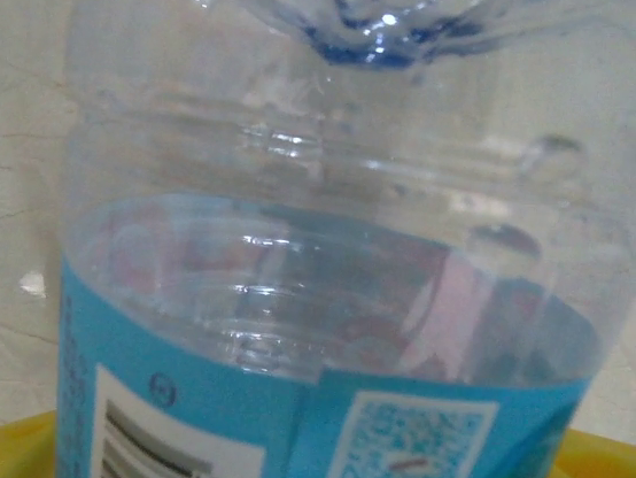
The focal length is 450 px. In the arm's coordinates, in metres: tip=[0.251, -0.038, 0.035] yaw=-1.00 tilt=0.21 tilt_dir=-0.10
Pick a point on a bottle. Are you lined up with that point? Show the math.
Bottle: at (328, 329)
Going straight down, the gripper lands at: (256, 376)
Error right in the picture ≈ 0.017 m
Error up in the picture ≈ 0.013 m
Picture right, in the arm's axes = (cos(yaw), sin(yaw)) = (cos(-1.00), sin(-1.00)) = (0.540, -0.841)
Picture up, in the arm's axes = (-sin(yaw), cos(yaw)) = (0.841, 0.540)
Move = error right × picture right + error up × picture up = 0.017 × (0.540, -0.841) + 0.013 × (0.841, 0.540) = (0.020, -0.007) m
Target = tip + move = (0.251, -0.038) + (0.020, -0.007) = (0.271, -0.045) m
Distance to move = √(0.020² + (-0.007)²) = 0.021 m
Lined up (within 0.02 m)? 0.021 ≥ 0.02, so no
